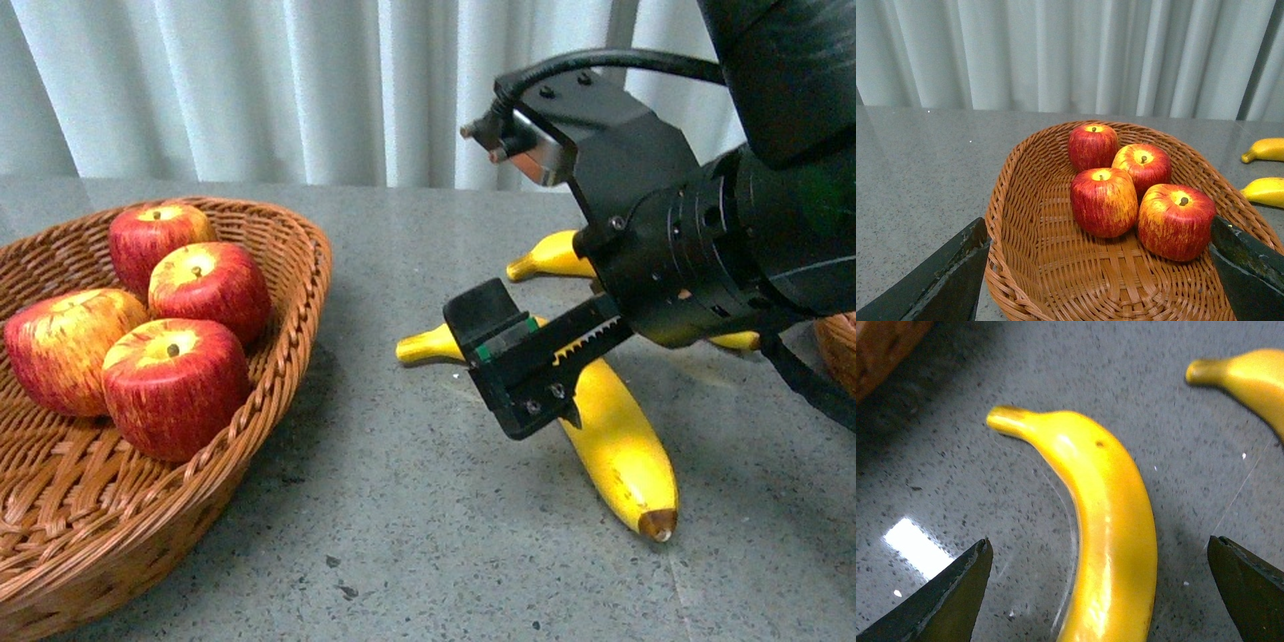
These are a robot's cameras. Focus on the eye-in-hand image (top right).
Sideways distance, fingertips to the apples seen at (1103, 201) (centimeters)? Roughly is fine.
2 centimeters to the right
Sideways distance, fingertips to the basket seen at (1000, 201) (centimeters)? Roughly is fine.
7 centimeters to the left
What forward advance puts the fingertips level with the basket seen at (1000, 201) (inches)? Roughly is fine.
5 inches
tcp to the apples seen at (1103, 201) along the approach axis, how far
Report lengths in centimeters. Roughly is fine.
12 centimeters
